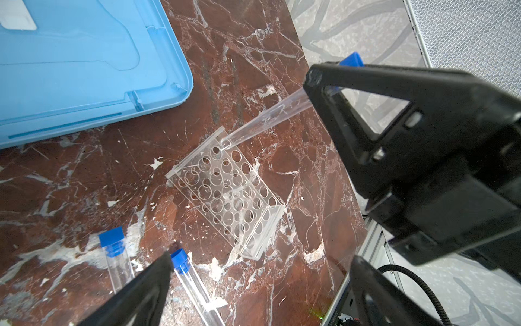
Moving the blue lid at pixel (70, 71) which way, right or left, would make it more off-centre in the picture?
left

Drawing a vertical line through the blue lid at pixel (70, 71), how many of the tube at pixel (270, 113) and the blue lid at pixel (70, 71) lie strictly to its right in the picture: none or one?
one

